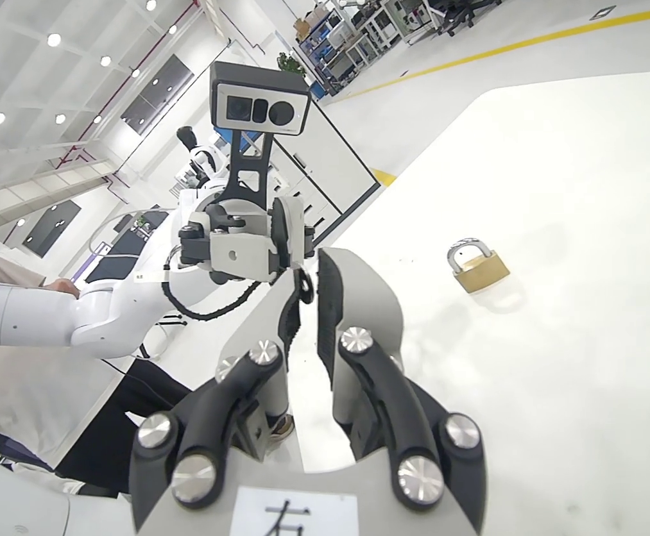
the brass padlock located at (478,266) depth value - 30.8 cm
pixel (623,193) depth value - 27.3 cm
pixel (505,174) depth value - 40.1 cm
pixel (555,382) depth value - 22.5 cm
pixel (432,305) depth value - 35.4 cm
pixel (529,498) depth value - 19.1 cm
